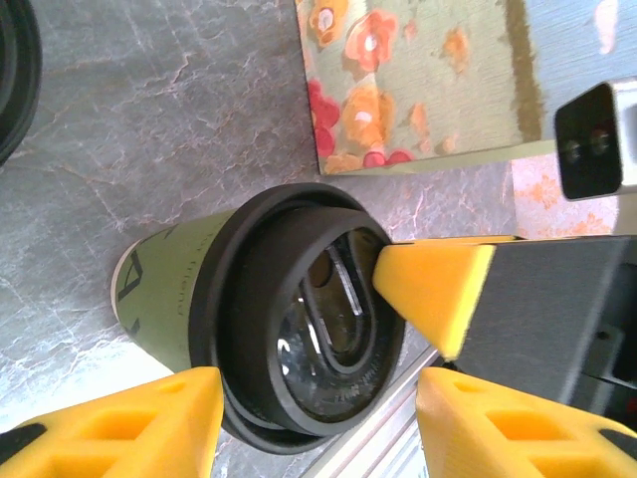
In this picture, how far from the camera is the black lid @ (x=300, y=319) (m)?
0.112 m.

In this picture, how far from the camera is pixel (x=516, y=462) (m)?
0.055 m.

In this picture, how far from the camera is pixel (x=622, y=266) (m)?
0.110 m.

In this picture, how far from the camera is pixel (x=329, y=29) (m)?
0.258 m.

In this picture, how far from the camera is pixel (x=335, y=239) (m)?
0.122 m.

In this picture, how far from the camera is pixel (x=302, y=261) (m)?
0.102 m.

